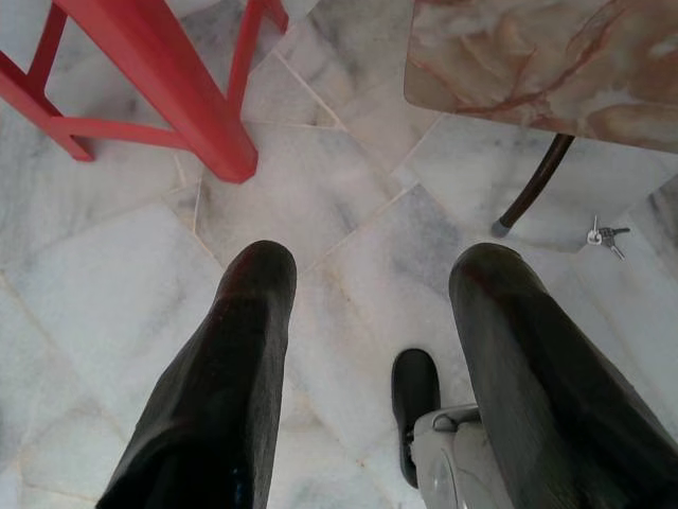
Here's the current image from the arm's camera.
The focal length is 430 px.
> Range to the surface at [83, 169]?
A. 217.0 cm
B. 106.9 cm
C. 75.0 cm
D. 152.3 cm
C.
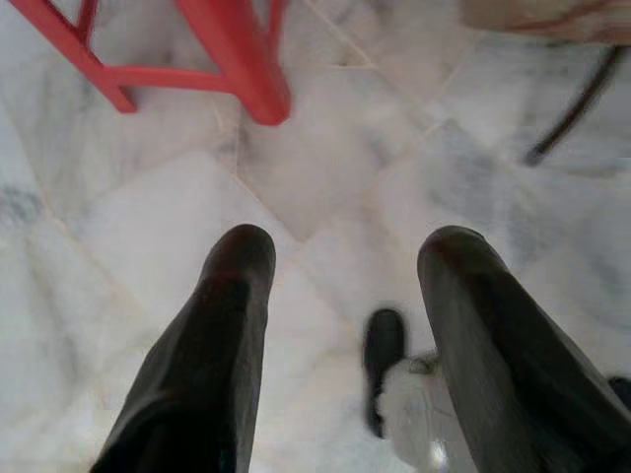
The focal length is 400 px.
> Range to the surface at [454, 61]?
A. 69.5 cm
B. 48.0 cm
A.
